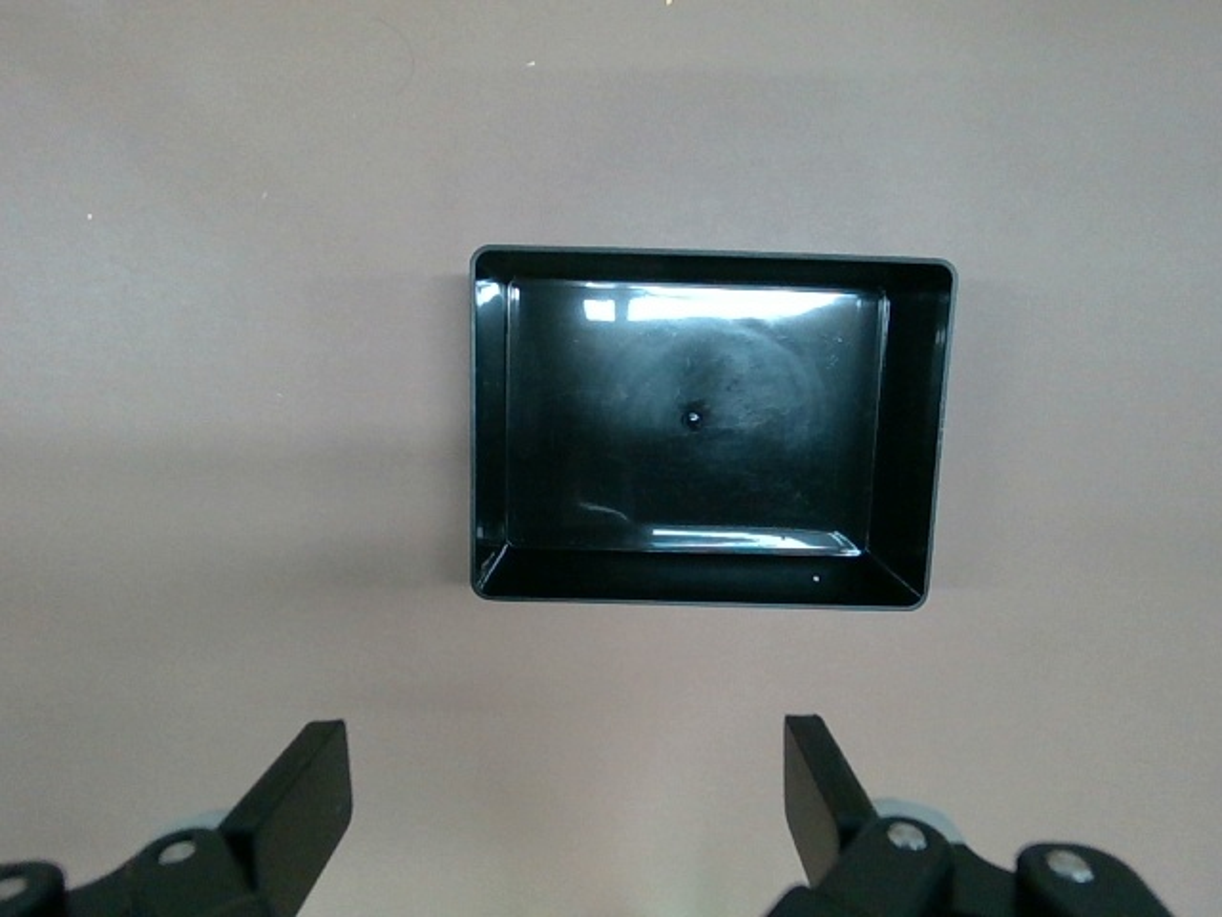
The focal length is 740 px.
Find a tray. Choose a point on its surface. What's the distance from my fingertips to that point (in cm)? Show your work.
Where the fingertips would meet: pixel (566, 730), depth ≈ 16.4 cm
Tray: pixel (707, 428), depth ≈ 60.2 cm
Forward = object depth - fingertip depth = 60.2 - 16.4 = 43.8 cm
Right of the fingertips ≈ 8.5 cm
Down from the fingertips ≈ -8.6 cm
Total distance = √(forward² + right² + down²) = √(43.8² + 8.5² + (-8.6)²) = 45.4 cm
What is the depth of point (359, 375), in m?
0.595
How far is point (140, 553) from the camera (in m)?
0.615
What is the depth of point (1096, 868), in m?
0.093
